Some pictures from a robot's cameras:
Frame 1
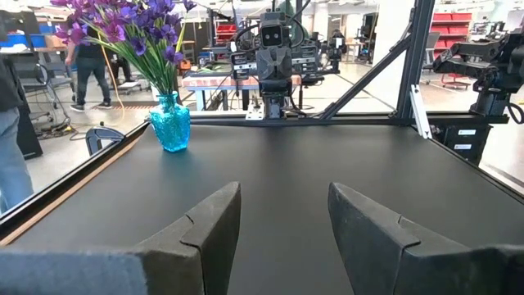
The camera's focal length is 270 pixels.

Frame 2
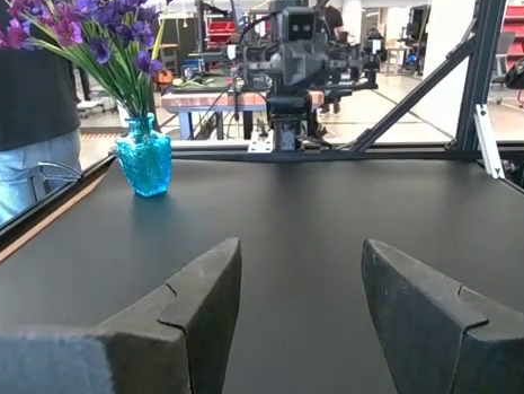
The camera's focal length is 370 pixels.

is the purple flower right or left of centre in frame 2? Left.
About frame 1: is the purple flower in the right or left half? Left.
